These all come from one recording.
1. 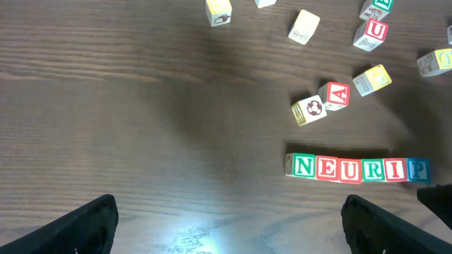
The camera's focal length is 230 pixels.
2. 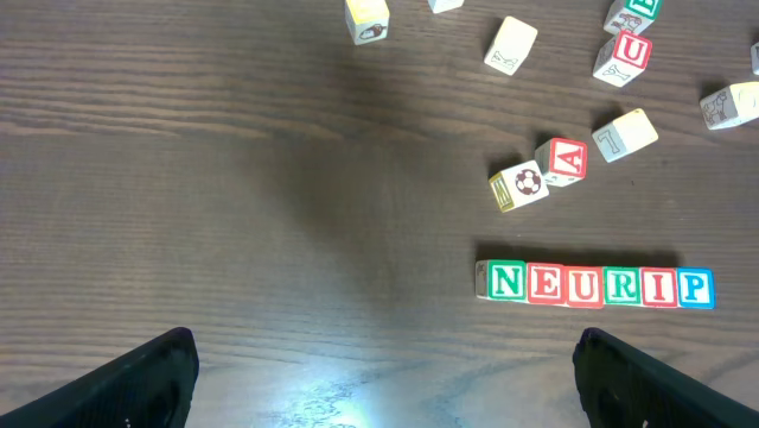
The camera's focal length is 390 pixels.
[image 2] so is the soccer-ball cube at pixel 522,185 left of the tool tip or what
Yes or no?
no
